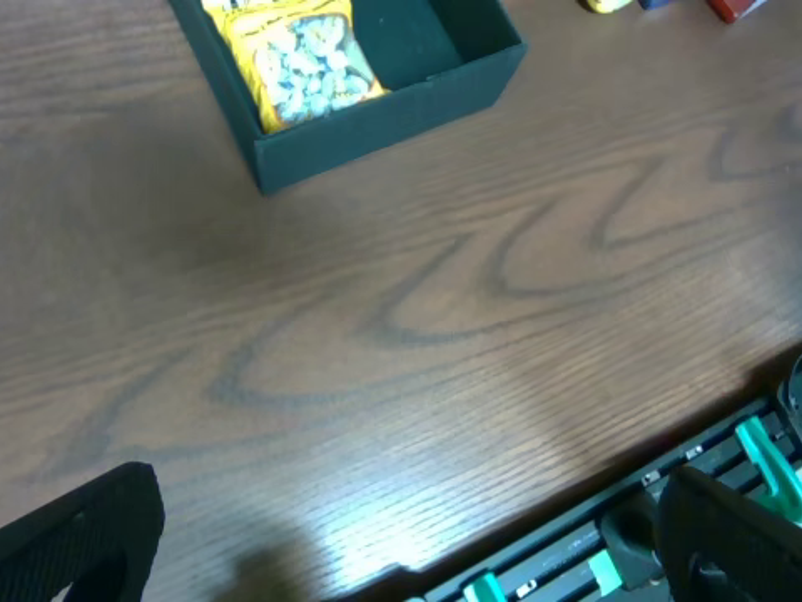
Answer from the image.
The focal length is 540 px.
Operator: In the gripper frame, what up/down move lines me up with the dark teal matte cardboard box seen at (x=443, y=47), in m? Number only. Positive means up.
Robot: 0.064
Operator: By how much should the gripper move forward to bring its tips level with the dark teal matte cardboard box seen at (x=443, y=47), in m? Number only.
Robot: 0.424
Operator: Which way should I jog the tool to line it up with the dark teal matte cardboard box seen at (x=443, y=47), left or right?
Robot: right
